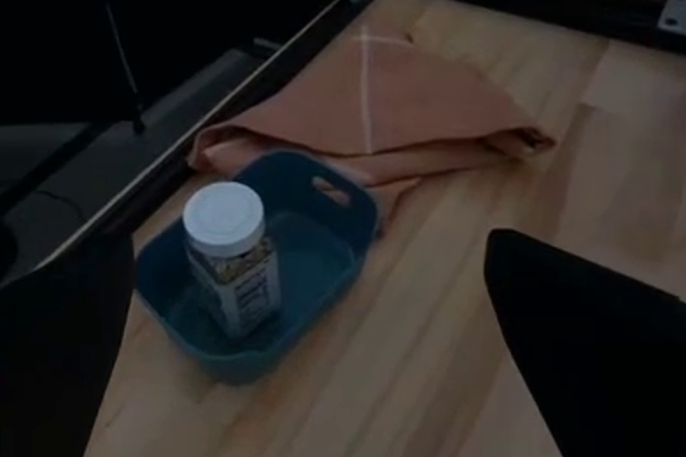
Does the lid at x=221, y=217 measure over 2cm across? Yes
Which lateral direction should the lid be displaced in so that it is horizontally centred in the frame, the camera remaining stationary? Right
